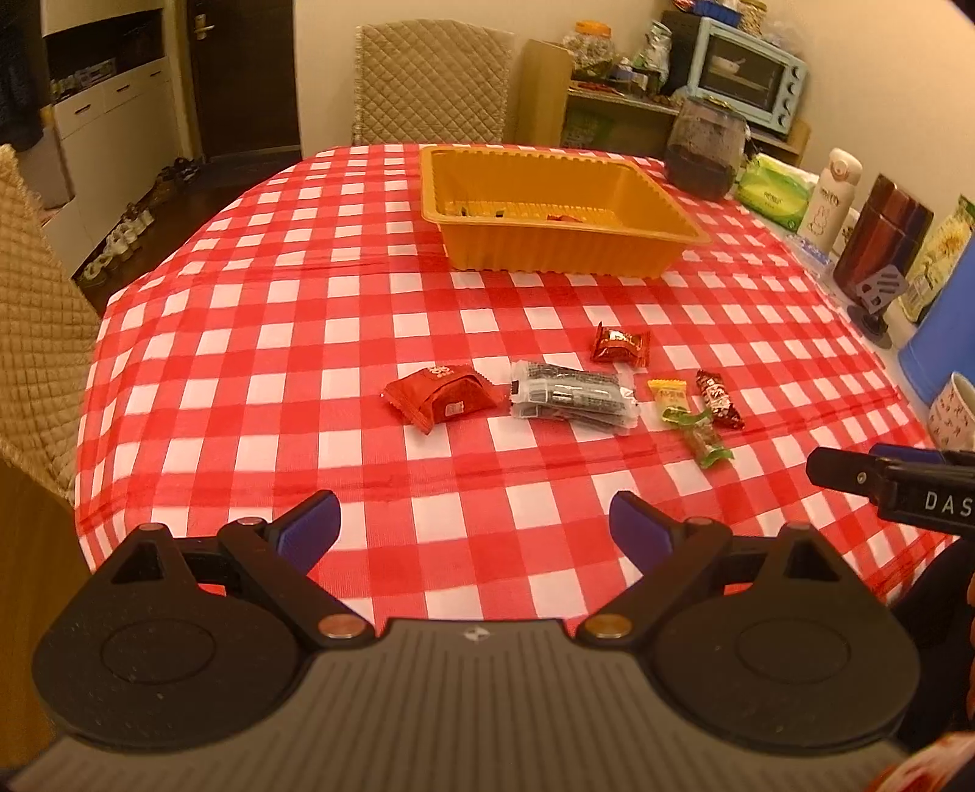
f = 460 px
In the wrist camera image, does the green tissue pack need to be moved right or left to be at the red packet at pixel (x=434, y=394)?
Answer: left
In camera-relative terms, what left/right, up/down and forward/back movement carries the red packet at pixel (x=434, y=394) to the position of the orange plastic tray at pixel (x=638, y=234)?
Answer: right 16.8cm, up 13.8cm, forward 8.7cm
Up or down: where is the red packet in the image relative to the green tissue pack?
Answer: down
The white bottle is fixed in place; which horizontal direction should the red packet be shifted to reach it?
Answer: right
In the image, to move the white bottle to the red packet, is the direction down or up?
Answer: down
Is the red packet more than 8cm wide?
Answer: no
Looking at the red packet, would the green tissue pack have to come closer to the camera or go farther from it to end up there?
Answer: closer
